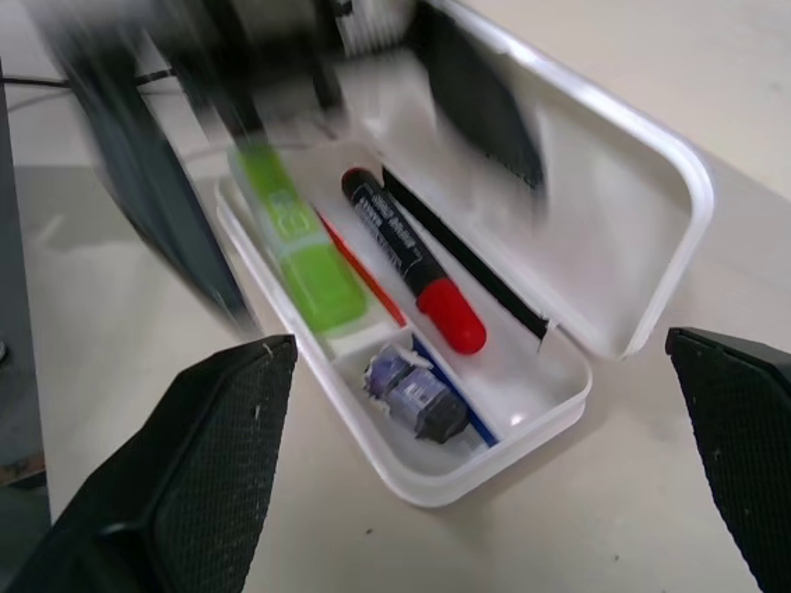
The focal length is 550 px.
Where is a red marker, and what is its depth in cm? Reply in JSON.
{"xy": [442, 304], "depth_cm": 22.9}
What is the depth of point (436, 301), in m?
0.231
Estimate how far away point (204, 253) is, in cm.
12.5
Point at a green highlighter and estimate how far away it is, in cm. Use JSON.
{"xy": [324, 290], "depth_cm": 23.5}
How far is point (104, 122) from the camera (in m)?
0.129
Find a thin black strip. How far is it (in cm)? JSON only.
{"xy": [405, 196], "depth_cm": 28.4}
